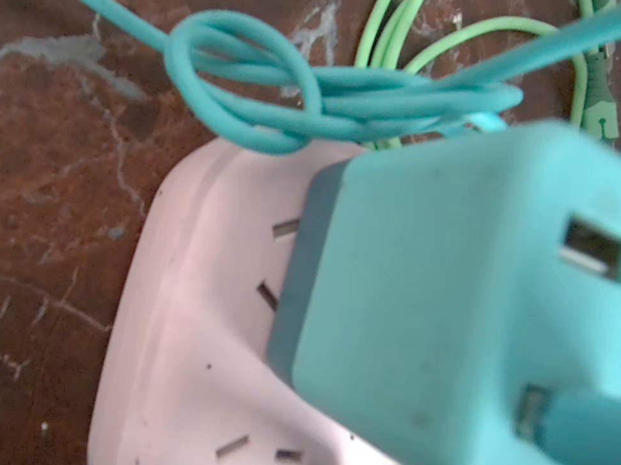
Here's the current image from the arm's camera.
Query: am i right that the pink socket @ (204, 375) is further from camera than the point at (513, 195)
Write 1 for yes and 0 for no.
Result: 1
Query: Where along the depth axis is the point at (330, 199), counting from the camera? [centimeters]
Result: Approximately 7.6 cm.
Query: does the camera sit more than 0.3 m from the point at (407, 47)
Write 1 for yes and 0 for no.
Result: 0
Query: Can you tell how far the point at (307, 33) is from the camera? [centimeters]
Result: The camera is 12.4 cm from the point at (307, 33).
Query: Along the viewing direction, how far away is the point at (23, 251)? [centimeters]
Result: About 8.2 cm from the camera.
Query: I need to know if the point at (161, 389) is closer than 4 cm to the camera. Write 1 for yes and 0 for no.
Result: 0
